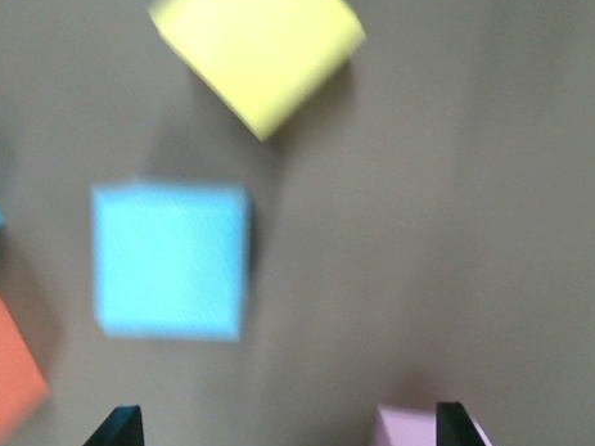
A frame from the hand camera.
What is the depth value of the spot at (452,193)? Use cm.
Roughly 27 cm
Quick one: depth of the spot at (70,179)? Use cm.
Roughly 27 cm
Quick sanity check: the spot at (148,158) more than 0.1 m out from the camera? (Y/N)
Y
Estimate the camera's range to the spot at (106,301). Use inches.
Roughly 8 in
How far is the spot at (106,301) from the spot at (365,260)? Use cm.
Roughly 14 cm
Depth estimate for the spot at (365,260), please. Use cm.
Roughly 28 cm
